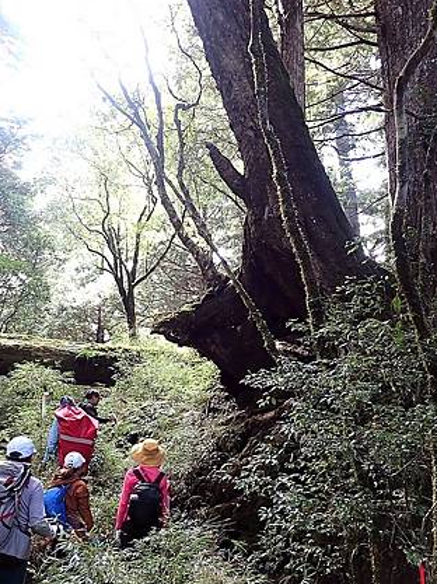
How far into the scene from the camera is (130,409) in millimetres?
9617

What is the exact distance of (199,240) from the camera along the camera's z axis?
56.1 feet

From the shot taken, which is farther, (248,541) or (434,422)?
(248,541)

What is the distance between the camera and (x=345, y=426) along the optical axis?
3733 millimetres

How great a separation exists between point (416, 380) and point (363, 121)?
1073 centimetres

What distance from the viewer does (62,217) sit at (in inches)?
747

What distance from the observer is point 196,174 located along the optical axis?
14.3 metres

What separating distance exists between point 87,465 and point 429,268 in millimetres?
4866

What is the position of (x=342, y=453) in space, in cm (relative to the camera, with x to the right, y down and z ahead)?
(75, 98, 380)

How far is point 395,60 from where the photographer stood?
6.03 meters

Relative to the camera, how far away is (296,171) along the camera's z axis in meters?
6.19

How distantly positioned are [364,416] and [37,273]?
1364cm

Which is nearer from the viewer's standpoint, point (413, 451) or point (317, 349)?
point (413, 451)

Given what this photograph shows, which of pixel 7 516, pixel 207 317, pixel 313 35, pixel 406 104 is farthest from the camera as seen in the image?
pixel 313 35

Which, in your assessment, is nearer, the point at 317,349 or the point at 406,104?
the point at 317,349

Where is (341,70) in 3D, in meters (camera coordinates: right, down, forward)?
(2.08, -3.74, 10.91)

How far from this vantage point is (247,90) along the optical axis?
6437mm

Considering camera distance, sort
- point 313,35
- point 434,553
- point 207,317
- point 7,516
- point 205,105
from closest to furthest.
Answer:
point 434,553 < point 7,516 < point 207,317 < point 313,35 < point 205,105

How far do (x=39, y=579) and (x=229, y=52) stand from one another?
5.32 meters

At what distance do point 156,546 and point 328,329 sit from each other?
2.22 m

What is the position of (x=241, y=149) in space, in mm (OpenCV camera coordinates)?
(238, -1461, 6579)

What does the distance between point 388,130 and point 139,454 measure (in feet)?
12.8

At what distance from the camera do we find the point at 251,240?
6.48 meters
